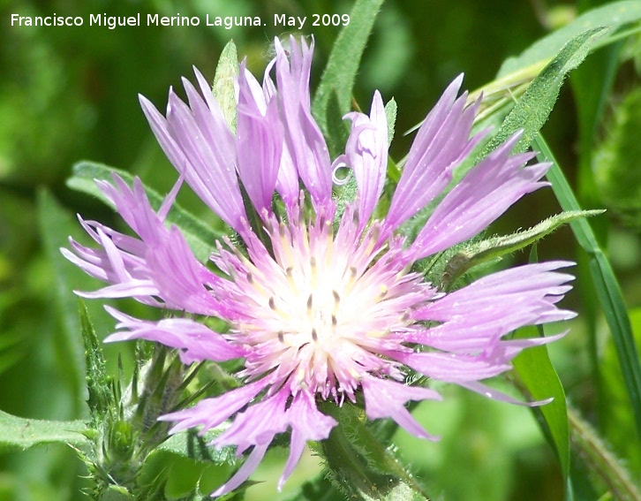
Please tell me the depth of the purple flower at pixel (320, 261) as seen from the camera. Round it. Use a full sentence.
The purple flower at pixel (320, 261) has a depth from the camera of 12 cm.

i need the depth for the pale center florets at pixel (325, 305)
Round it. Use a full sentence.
The camera is separated from the pale center florets at pixel (325, 305) by 12 cm.

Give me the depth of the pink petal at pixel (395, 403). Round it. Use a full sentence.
From where the picture was taken, the pink petal at pixel (395, 403) is about 10 cm away.

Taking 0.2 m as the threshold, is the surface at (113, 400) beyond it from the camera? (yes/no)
No

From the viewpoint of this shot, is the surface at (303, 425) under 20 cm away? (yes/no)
Yes

